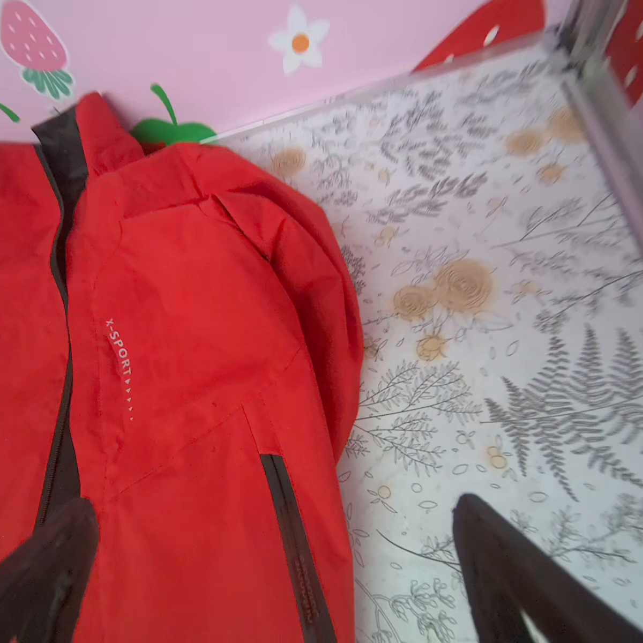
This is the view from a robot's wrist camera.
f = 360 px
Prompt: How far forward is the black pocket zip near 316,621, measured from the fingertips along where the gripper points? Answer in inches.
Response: approx. 2.2 inches

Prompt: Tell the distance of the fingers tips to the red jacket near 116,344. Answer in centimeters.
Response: approx. 28.2 centimeters

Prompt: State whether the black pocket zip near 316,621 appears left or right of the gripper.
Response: right

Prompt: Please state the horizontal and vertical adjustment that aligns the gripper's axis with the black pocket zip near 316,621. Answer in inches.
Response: right: 1.0 inches and down: 6.3 inches

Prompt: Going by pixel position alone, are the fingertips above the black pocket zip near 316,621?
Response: yes

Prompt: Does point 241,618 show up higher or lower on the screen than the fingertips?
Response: lower

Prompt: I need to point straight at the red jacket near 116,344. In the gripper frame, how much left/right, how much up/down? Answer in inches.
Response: left: 5.8 inches and down: 3.2 inches

